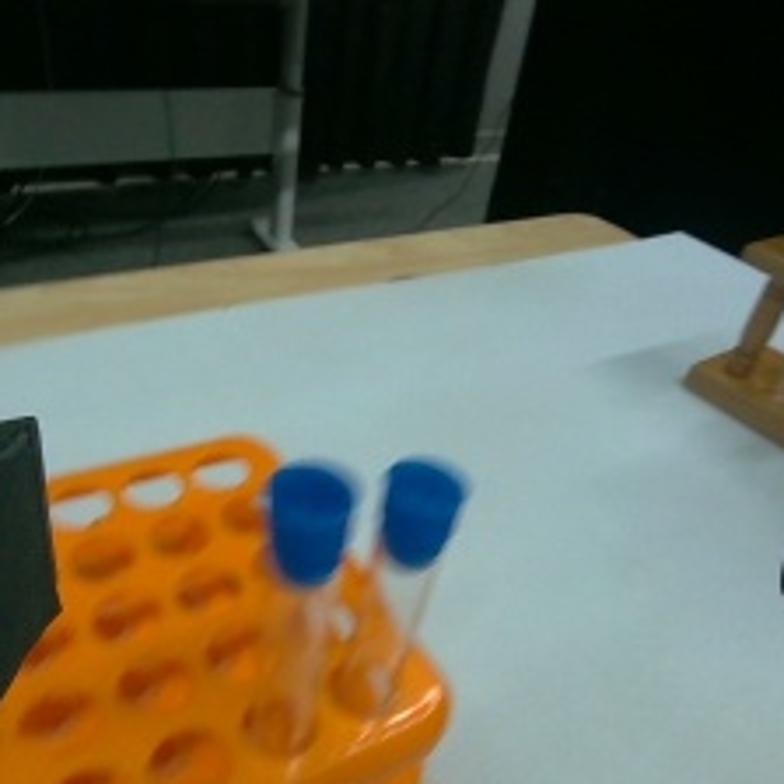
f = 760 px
Say how far the test tube @ (425,488) is from the orange plastic rack @ (113,754). A rough figure will do. Say it as you would aloud.
nine centimetres
Can the hand, opened 3 centimetres, get around the test tube @ (425,488)? Reply YES or NO.
YES
